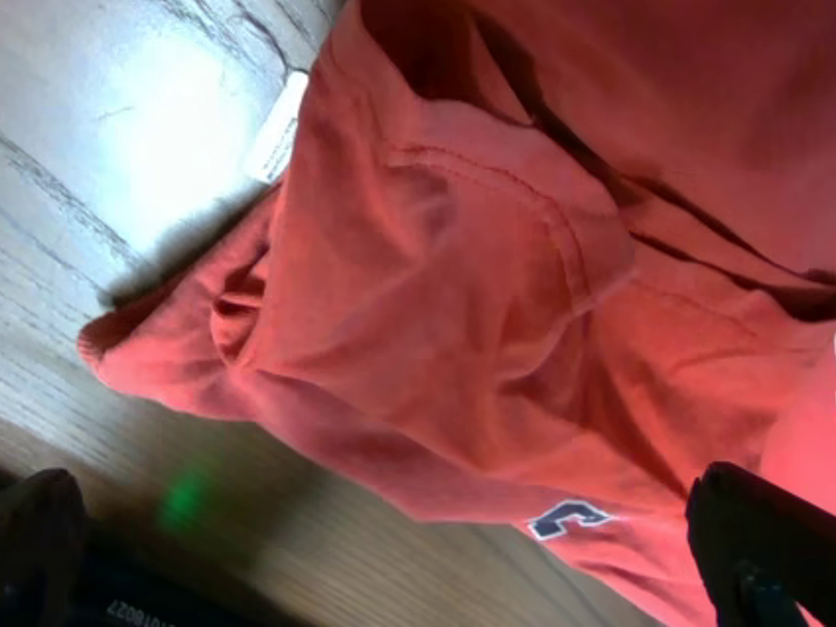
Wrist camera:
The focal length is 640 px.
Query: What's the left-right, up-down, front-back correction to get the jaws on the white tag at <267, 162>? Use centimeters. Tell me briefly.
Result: About 3.1 cm to the left, 2.4 cm up and 9.4 cm forward.
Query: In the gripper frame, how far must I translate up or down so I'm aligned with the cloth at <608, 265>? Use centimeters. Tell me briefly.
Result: Looks like 0.3 cm up.
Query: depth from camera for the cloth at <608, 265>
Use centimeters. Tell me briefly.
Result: Approximately 16.2 cm.
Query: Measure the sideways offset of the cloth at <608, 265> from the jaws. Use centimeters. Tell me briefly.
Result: For the cloth at <608, 265>: 5.6 cm to the right.
